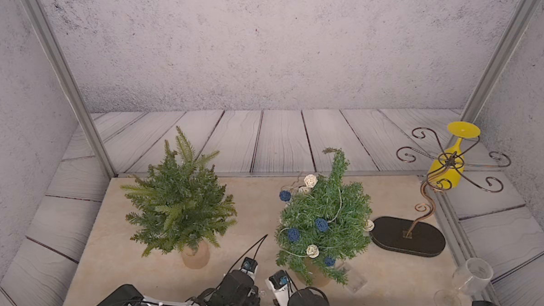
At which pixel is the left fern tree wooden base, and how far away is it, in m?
(195, 253), 0.974 m
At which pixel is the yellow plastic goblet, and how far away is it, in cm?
(446, 171), 84.0 cm
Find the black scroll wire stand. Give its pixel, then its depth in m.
(451, 166), 0.823 m
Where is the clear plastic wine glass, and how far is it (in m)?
(477, 272), 0.781 m
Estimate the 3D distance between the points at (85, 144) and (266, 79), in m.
0.622
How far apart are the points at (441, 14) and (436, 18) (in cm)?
1.3
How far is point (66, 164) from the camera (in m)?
1.001
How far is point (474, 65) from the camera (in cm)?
96.9
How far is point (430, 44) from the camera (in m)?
0.926
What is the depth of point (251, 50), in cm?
94.2
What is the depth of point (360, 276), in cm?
97.2
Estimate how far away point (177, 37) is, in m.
0.911
